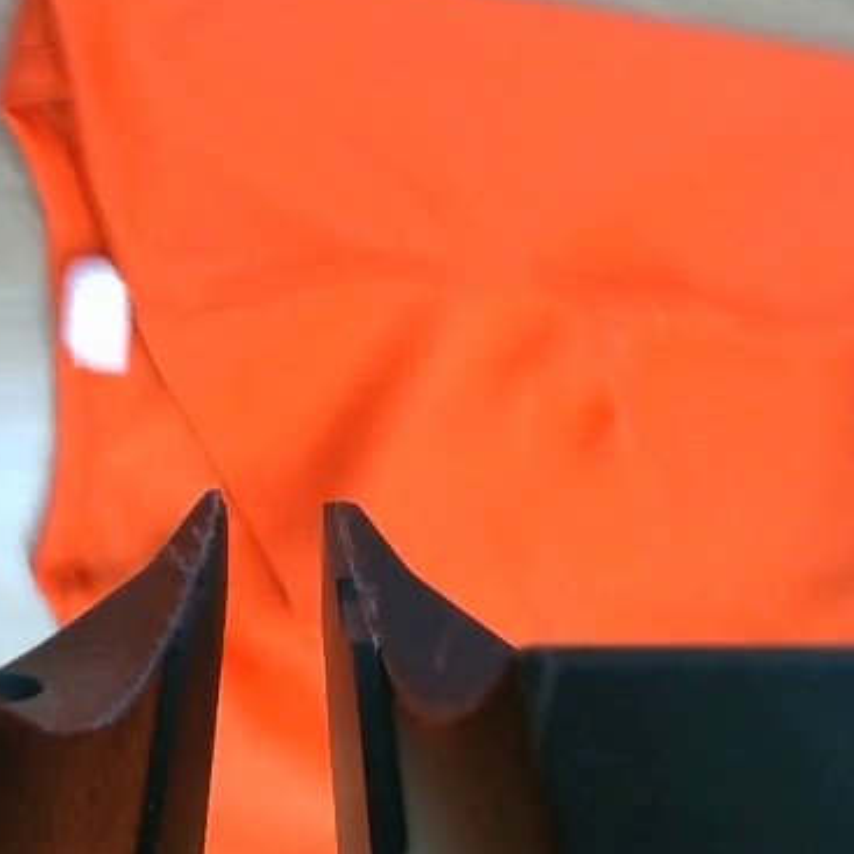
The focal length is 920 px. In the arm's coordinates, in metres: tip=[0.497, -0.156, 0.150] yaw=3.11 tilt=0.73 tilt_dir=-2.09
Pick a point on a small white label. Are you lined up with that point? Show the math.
Small white label: at (94, 296)
Spot straight below the gripper: (115, 366)
Gap right in the image ≈ -0.006 m
Gap up in the image ≈ 0.021 m
Image right, in the arm's axes = (cos(yaw), sin(yaw)) = (cos(3.11), sin(3.11)) = (-1.000, 0.032)
Image up, in the arm's axes = (-sin(yaw), cos(yaw)) = (-0.032, -1.000)
Move = gap right × image right + gap up × image up = -0.006 × (-1.000, 0.032) + 0.021 × (-0.032, -1.000) = (0.005, -0.021) m
New position = tip + move = (0.497, -0.156) + (0.005, -0.021) = (0.502, -0.177) m
Distance to move = √(0.005² + (-0.021)²) = 0.022 m
Lined up (within 0.02 m)? 0.022 ≥ 0.02, so no
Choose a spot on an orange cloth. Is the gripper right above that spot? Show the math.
Orange cloth: at (652, 315)
Spot straight below the gripper: (115, 366)
Gap right in the image ≈ 0.198 m
Gap up in the image ≈ 0.003 m
Image right, in the arm's axes = (cos(yaw), sin(yaw)) = (cos(3.11), sin(3.11)) = (-1.000, 0.032)
Image up, in the arm's axes = (-sin(yaw), cos(yaw)) = (-0.032, -1.000)
Move = gap right × image right + gap up × image up = 0.198 × (-1.000, 0.032) + 0.003 × (-0.032, -1.000) = (-0.198, 0.003) m
New position = tip + move = (0.497, -0.156) + (-0.198, 0.003) = (0.299, -0.153) m
Distance to move = √((-0.198)² + 0.003²) = 0.198 m
Lined up (within 0.02 m)? 0.198 ≥ 0.02, so no
